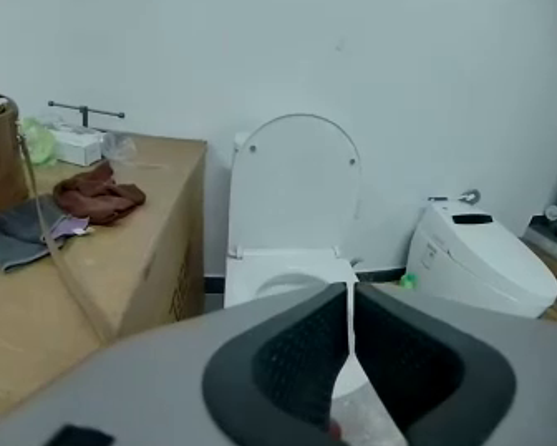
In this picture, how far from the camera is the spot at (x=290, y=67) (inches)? 27.8 inches
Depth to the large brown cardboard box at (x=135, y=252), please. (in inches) 13.3 inches
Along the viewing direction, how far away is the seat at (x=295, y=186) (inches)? 26.4 inches
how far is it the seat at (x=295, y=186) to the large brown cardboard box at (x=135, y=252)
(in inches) 16.9 inches
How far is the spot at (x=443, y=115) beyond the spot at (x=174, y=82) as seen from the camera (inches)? 5.2 inches
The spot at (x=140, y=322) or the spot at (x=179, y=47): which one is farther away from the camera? the spot at (x=179, y=47)
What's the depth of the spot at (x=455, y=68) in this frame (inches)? 28.6 inches
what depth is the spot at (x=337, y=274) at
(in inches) 28.0 inches
